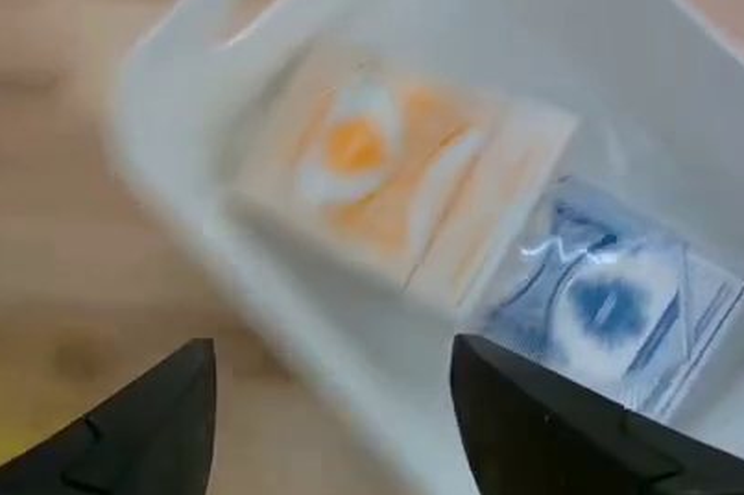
In the robot's wrist image, does the tool tip move up or down to aim at the white tray at column 253, row 13?
Up

does the gripper need to shift left to line up with the white tray at column 253, row 13
Yep

In gripper-forward terms, how far away is the white tray at column 253, row 13 from the tips?
92 millimetres

